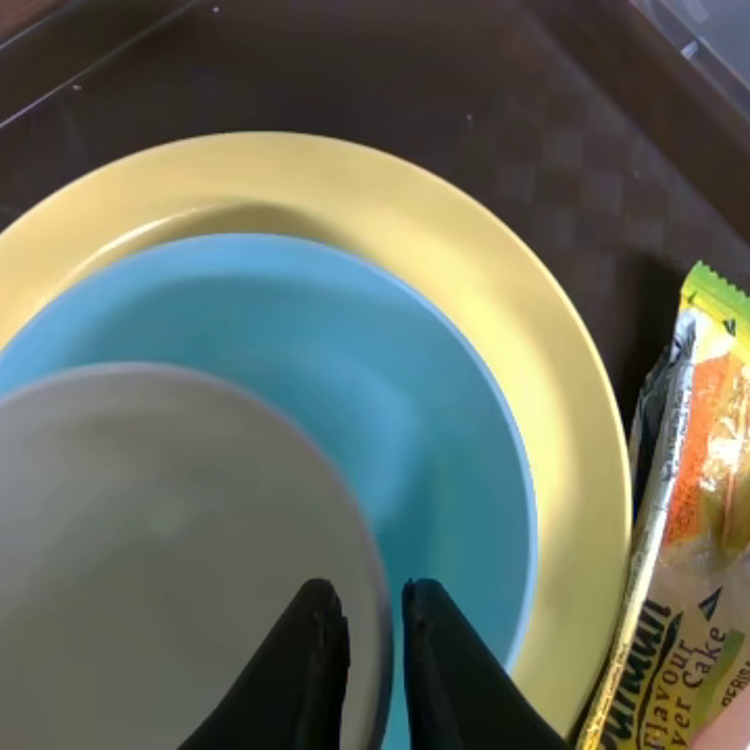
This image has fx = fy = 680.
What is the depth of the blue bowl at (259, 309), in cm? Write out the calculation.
Real size ≈ 10.5 cm
Opposite edges: (68, 290), (531, 508)
Size in pixels = √((531 − 68)² + (508 − 290)²) = 512 px
Distance = focal length × real size ÷ size in pixels = 680 × 10.5 ÷ 512 = 13.9 cm
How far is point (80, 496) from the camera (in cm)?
10.7
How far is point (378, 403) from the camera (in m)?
0.16
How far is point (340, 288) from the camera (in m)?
0.14
